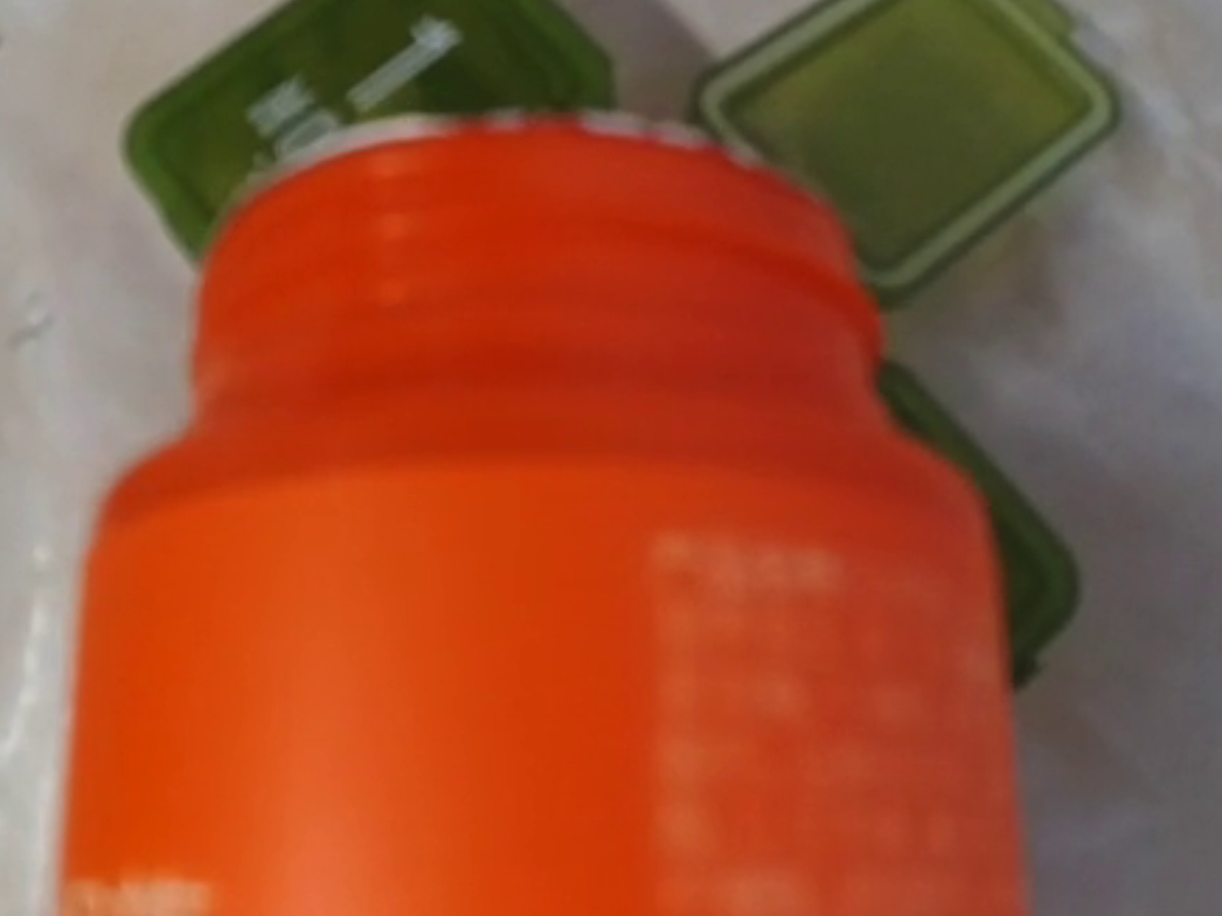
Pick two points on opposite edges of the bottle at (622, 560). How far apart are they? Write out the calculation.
Actual size ≈ 4.5 cm
Edges: (91, 560), (993, 560)
Size in the image = 993 − 91 = 902 px
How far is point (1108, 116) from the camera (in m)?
0.138
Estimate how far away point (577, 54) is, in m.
0.129
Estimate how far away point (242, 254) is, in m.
0.076
